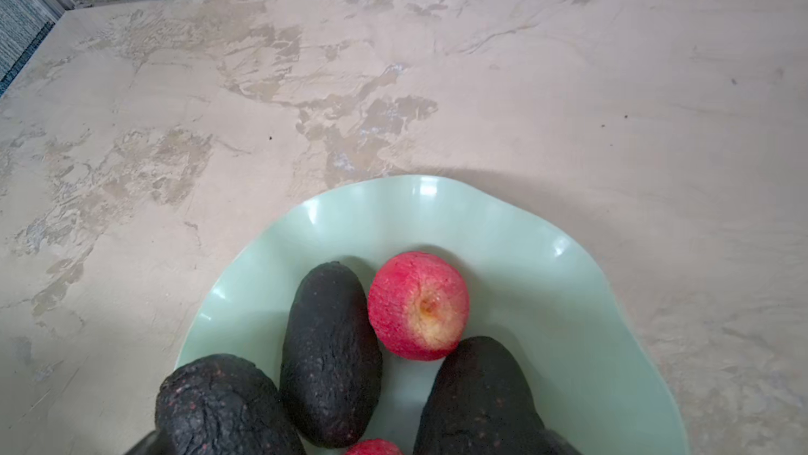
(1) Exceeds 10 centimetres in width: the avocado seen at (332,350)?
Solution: nope
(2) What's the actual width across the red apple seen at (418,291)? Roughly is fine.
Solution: 5 centimetres
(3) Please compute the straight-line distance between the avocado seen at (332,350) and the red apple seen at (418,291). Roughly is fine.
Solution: 5 centimetres
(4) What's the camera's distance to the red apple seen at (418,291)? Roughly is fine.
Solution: 18 centimetres
